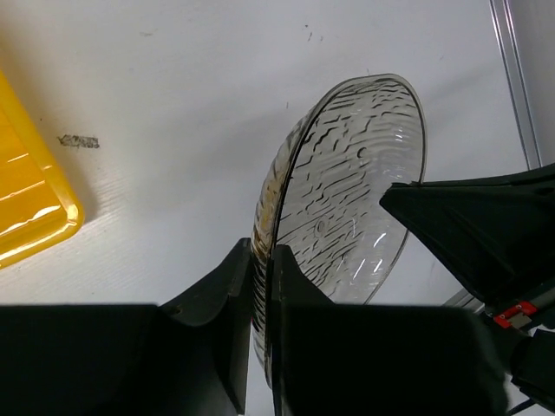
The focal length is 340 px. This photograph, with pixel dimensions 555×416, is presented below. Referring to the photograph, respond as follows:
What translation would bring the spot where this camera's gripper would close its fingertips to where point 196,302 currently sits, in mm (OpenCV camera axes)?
(-13, 5, -69)

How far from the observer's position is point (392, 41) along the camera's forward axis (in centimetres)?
41.2

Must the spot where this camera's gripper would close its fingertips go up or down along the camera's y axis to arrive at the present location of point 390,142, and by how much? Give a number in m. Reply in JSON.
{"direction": "up", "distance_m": 0.058}

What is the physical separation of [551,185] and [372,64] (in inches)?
11.37

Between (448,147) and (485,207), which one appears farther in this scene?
(448,147)

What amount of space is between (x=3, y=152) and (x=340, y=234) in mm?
275

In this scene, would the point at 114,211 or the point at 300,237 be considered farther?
the point at 114,211

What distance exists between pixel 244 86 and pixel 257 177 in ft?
0.31

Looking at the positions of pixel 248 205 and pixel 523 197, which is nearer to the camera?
pixel 523 197

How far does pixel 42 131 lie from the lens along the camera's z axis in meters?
0.28

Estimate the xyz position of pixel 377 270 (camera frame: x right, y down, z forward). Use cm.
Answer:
(6.9, 4.1, 23.5)

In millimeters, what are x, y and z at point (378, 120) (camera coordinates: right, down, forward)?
(57, -51, 191)

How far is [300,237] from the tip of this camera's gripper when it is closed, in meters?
0.04

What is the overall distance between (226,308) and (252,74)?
0.32 m

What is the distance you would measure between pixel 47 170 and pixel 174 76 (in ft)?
0.47

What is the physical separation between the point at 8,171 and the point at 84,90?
9.1cm

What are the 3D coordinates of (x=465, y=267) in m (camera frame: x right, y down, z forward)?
(0.108, 0.032, 0.195)

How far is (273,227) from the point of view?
12.7 centimetres

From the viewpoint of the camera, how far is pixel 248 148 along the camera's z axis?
35.5 cm

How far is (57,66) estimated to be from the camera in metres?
0.28

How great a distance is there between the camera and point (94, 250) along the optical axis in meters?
0.31

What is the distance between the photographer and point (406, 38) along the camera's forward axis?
16.54 inches

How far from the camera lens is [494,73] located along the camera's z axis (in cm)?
48.6

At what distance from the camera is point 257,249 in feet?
0.43

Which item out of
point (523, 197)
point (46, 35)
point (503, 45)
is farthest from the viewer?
point (503, 45)

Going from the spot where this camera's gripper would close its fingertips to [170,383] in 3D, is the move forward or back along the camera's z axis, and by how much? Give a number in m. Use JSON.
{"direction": "back", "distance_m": 0.107}

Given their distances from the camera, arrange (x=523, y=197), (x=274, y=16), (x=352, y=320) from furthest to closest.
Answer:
(x=274, y=16)
(x=523, y=197)
(x=352, y=320)
